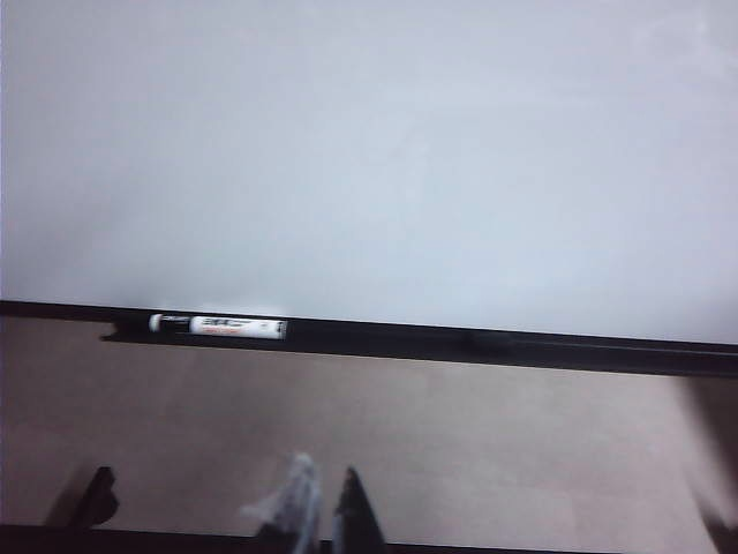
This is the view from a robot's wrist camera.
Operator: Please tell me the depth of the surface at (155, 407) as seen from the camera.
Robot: 18.0 inches.
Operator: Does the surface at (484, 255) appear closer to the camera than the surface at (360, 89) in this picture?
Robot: No.
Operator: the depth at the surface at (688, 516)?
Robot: 14.7 inches.
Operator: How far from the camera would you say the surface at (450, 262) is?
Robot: 16.0 inches.
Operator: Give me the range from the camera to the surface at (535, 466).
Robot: 15.9 inches.
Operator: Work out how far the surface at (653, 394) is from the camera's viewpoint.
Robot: 17.0 inches.
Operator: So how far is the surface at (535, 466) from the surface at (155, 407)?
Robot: 12.6 inches.
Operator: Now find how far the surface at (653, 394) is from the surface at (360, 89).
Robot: 13.2 inches.
